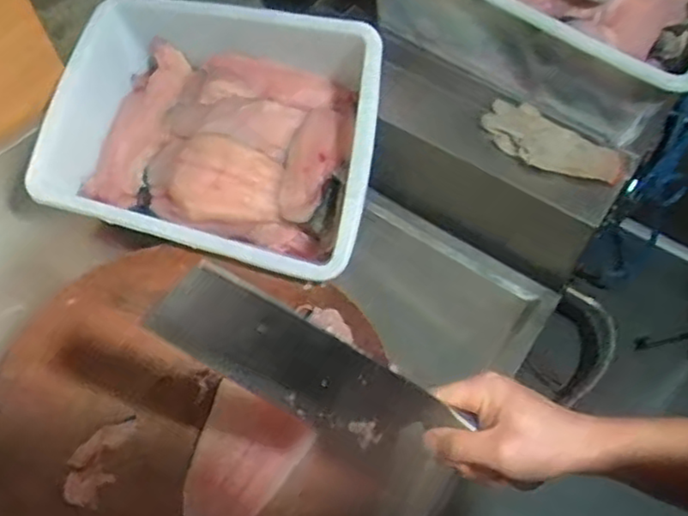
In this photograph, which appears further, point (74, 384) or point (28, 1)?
point (28, 1)

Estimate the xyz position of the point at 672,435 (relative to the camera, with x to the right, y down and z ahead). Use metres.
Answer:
(0.234, 0.127, 0.491)

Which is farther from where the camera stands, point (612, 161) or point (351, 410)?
point (612, 161)

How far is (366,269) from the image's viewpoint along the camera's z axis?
1003 mm

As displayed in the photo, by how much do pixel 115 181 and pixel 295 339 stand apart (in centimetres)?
58.9

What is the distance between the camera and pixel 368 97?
33.71 inches

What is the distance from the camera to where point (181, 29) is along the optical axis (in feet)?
3.161

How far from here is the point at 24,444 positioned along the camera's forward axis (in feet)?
2.254

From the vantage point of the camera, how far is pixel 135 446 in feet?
2.258

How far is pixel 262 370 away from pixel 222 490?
0.786ft

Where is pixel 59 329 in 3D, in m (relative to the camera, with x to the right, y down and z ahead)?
(-0.317, 0.080, 0.769)

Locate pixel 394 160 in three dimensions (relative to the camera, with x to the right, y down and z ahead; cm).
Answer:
(7.2, -13.9, 98.3)

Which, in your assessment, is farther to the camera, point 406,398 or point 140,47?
point 140,47

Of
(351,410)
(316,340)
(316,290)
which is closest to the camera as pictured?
(316,340)

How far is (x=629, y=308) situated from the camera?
183.3 cm

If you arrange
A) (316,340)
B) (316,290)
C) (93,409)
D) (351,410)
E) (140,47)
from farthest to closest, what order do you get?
(140,47) → (316,290) → (93,409) → (351,410) → (316,340)

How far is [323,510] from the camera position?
70.0cm

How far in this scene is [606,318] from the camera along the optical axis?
70.97 inches

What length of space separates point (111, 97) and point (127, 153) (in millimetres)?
112

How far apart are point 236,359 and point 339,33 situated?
0.520 m

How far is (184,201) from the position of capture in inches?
34.33

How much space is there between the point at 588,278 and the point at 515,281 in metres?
0.924

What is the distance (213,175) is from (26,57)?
29.6cm
